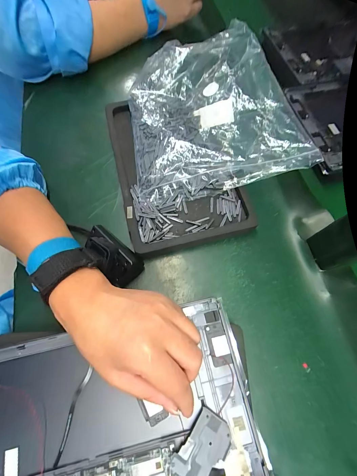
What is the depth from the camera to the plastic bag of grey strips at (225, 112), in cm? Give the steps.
Edges: (136, 190), (314, 143)
Real size across the view ~ 27.0 cm
Size in pixels = sqrt((314 - 136)**2 + (190 - 143)**2) = 184 px
Focal length ~ 230 px
Depth = focal length * real size / size in pixels = 230 * 27.0 / 184 = 33.8 cm
